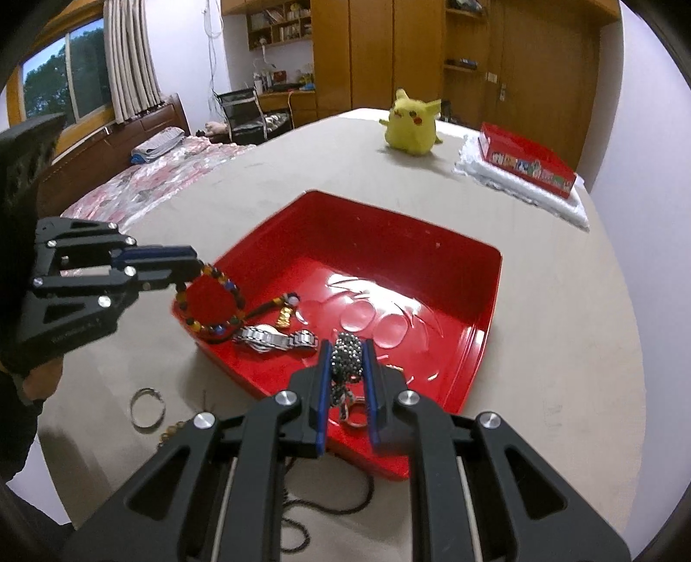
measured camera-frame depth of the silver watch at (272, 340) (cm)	24.4
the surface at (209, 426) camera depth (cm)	6.1
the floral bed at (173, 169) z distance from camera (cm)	151.7
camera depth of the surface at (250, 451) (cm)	5.4
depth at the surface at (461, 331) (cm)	25.3
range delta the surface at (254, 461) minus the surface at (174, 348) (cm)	-19.4
